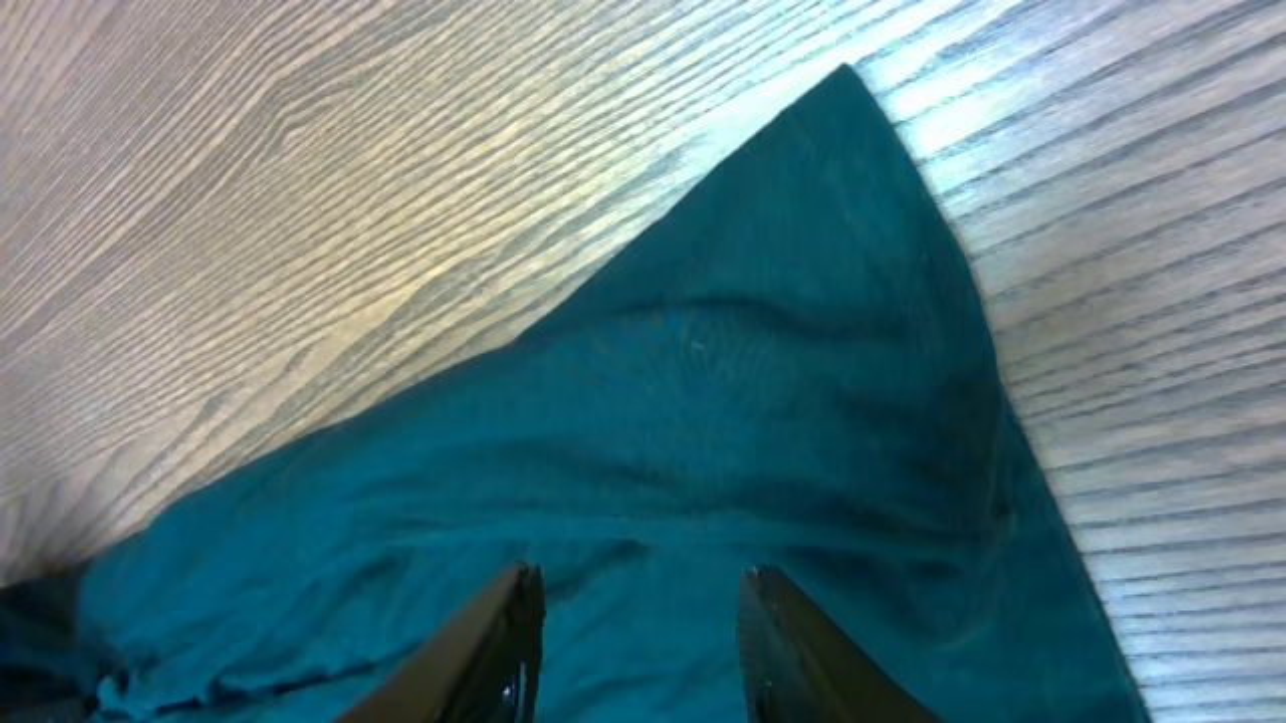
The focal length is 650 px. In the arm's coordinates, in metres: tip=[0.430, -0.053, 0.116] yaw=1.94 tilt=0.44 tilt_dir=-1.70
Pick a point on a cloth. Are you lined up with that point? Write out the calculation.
Cloth: at (744, 414)
Spot straight below the gripper: (783, 397)
Gap right in the picture ~ -0.012 m
Gap up in the picture ~ -0.007 m
Picture right, in the arm's axes = (cos(yaw), sin(yaw)) = (cos(1.94), sin(1.94)) = (-0.361, 0.933)
Picture up, in the arm's axes = (-sin(yaw), cos(yaw)) = (-0.933, -0.361)
Move = gap right * picture right + gap up * picture up = -0.012 * (-0.361, 0.933) + (-0.007) * (-0.933, -0.361) = (0.011, -0.009) m
Target = tip + move = (0.430, -0.053) + (0.011, -0.009) = (0.441, -0.062) m
Distance to move = sqrt(0.011**2 + (-0.009)**2) = 0.014 m
Lined up (within 0.02 m)? 0.014 < 0.02, so yes
